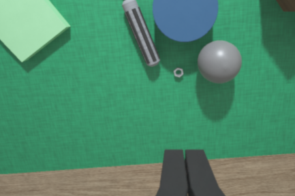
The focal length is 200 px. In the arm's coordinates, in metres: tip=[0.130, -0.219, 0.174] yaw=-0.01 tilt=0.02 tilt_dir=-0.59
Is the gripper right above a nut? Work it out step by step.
Nut: pixel (178, 75)
Spot straight below the gripper: (172, 79)
Offset right in the image: about 0.006 m
Offset up in the image: about 0.006 m
Image right, in the arm's axes = (cos(yaw), sin(yaw)) = (cos(-0.01), sin(-0.01)) = (1.000, -0.010)
Image up, in the arm's axes = (-sin(yaw), cos(yaw)) = (0.010, 1.000)
Move = offset right * image right + offset up * image up = 0.006 * (1.000, -0.010) + 0.006 * (0.010, 1.000) = (0.006, 0.006) m
New position = tip + move = (0.130, -0.219) + (0.006, 0.006) = (0.136, -0.213) m
Distance to move = sqrt(0.006^2 + 0.006^2) = 0.008 m
Lined up (within 0.02 m)? 0.008 < 0.02, so yes
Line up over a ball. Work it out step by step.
Ball: pixel (219, 62)
Spot straight below the gripper: (172, 79)
Offset right in the image: about 0.041 m
Offset up in the image: about 0.030 m
Image right, in the arm's axes = (cos(yaw), sin(yaw)) = (cos(-0.01), sin(-0.01)) = (1.000, -0.010)
Image up, in the arm's axes = (-sin(yaw), cos(yaw)) = (0.010, 1.000)
Move = offset right * image right + offset up * image up = 0.041 * (1.000, -0.010) + 0.030 * (0.010, 1.000) = (0.041, 0.030) m
New position = tip + move = (0.130, -0.219) + (0.041, 0.030) = (0.171, -0.189) m
Distance to move = sqrt(0.041^2 + 0.030^2) = 0.051 m
Lined up to begin with (within 0.02 m)? 0.051 >= 0.02, so no
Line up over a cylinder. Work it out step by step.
Cylinder: pixel (185, 8)
Spot straight below the gripper: (172, 79)
Offset right in the image: about 0.010 m
Offset up in the image: about 0.077 m
Image right, in the arm's axes = (cos(yaw), sin(yaw)) = (cos(-0.01), sin(-0.01)) = (1.000, -0.010)
Image up, in the arm's axes = (-sin(yaw), cos(yaw)) = (0.010, 1.000)
Move = offset right * image right + offset up * image up = 0.010 * (1.000, -0.010) + 0.077 * (0.010, 1.000) = (0.011, 0.077) m
New position = tip + move = (0.130, -0.219) + (0.011, 0.077) = (0.141, -0.142) m
Distance to move = sqrt(0.011^2 + 0.077^2) = 0.078 m
Lined up to begin with (within 0.02 m)? 0.078 >= 0.02, so no
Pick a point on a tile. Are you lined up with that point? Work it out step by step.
Tile: pixel (24, 17)
Spot straight below the gripper: (172, 79)
Offset right in the image: about -0.146 m
Offset up in the image: about 0.068 m
Image right, in the arm's axes = (cos(yaw), sin(yaw)) = (cos(-0.01), sin(-0.01)) = (1.000, -0.010)
Image up, in the arm's axes = (-sin(yaw), cos(yaw)) = (0.010, 1.000)
Move = offset right * image right + offset up * image up = -0.146 * (1.000, -0.010) + 0.068 * (0.010, 1.000) = (-0.145, 0.069) m
New position = tip + move = (0.130, -0.219) + (-0.145, 0.069) = (-0.015, -0.150) m
Distance to move = sqrt((-0.145)^2 + 0.069^2) = 0.161 m
Lined up (within 0.02 m)? 0.161 >= 0.02, so no
